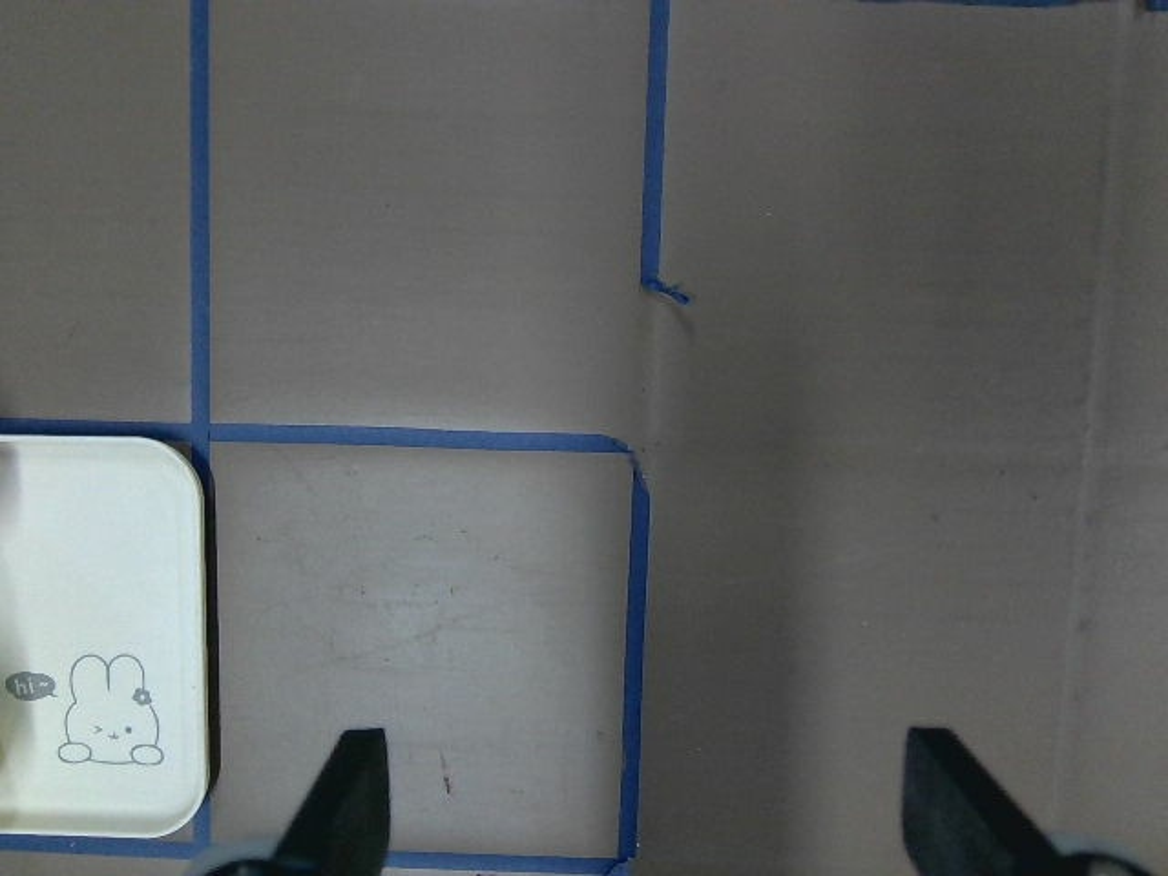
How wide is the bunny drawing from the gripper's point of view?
around 4.8 cm
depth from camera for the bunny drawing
around 47.3 cm
